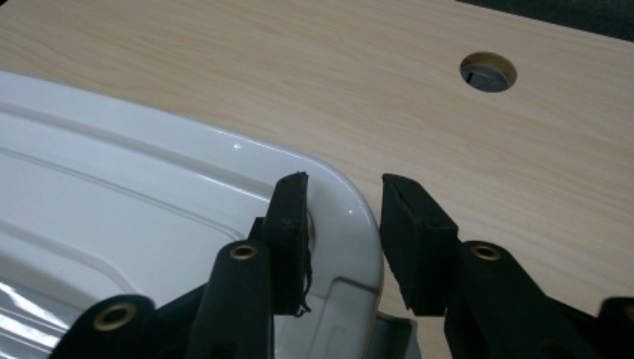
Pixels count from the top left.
* **depth to the spot at [573, 77]:** 0.289 m
* **sensor-to-spot at [156, 145] distance:** 0.146 m
* **distance camera to the spot at [552, 138]:** 0.264 m
